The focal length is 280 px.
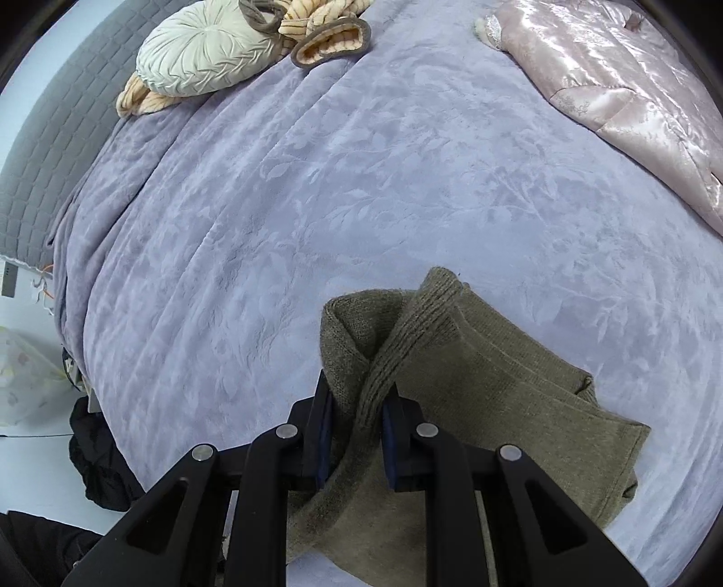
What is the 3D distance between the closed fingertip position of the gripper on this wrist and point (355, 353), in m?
0.031

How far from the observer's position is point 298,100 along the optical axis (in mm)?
317

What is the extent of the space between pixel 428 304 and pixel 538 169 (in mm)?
234

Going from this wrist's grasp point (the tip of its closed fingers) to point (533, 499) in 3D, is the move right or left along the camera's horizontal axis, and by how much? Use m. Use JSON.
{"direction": "right", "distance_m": 0.045}

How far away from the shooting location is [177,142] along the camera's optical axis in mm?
445

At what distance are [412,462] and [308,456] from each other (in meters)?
0.029

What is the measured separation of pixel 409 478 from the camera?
6.3 centimetres

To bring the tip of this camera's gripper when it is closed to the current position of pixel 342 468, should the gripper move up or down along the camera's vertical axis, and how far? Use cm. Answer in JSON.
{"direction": "down", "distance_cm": 2.9}

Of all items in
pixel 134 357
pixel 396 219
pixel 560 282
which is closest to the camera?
pixel 560 282

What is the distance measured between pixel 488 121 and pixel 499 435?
12.20 inches

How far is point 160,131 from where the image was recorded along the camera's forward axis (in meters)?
0.447

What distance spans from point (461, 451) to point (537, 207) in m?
0.239

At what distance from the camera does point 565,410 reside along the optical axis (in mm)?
152

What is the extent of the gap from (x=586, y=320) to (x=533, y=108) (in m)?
0.259

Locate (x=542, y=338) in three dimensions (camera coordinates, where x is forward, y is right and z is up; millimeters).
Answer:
(191, 155, -25)

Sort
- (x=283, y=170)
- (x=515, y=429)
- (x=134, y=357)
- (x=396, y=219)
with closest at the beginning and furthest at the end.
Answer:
(x=515, y=429) < (x=396, y=219) < (x=283, y=170) < (x=134, y=357)

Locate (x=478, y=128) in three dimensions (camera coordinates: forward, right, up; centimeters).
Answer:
(23.3, 13.4, 19.4)

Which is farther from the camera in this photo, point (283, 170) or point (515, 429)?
point (283, 170)

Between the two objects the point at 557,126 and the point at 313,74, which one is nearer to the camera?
the point at 557,126

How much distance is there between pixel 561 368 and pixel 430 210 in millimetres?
179

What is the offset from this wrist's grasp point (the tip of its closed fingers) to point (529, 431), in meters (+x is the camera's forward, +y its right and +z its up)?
(0.028, 0.125, -0.053)

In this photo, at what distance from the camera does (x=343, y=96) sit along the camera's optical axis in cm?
29.6

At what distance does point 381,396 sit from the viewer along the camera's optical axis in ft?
0.324

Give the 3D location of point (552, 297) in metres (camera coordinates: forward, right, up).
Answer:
(0.192, 0.167, 0.009)

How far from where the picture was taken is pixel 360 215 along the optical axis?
0.261 m

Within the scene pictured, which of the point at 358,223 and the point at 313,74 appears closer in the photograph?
the point at 358,223

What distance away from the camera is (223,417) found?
0.939 feet
